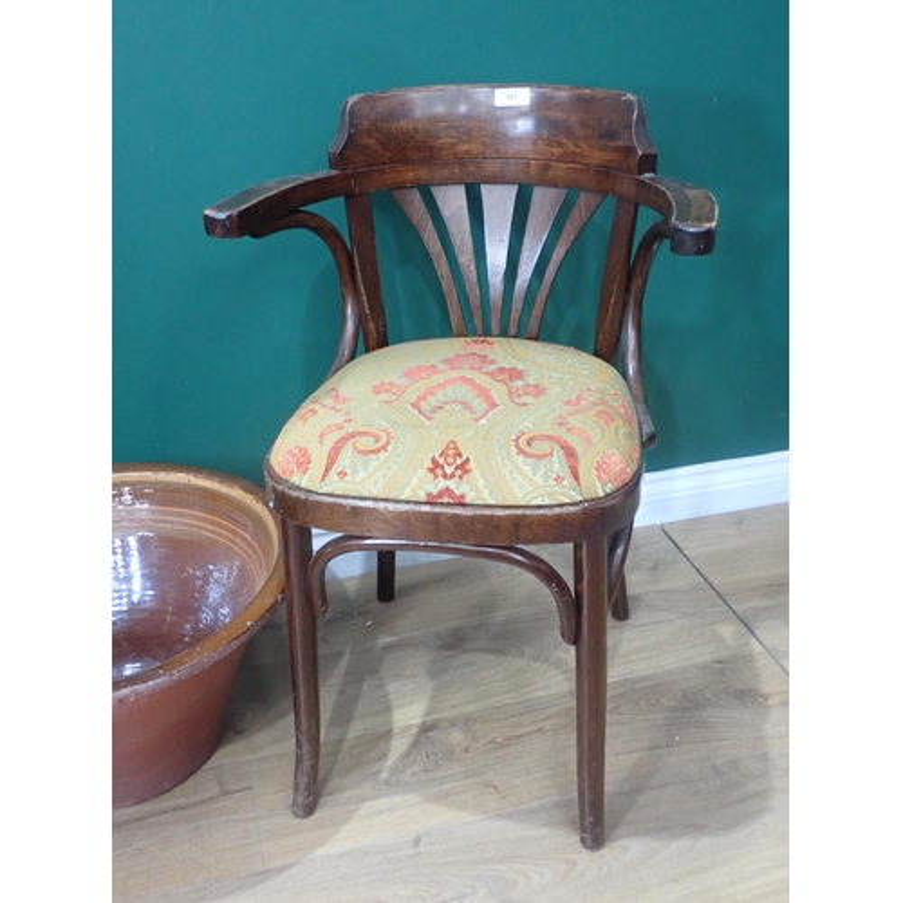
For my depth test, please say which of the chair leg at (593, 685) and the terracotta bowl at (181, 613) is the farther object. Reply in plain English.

For the chair leg at (593, 685) versus the terracotta bowl at (181, 613), the deeper object is the terracotta bowl.

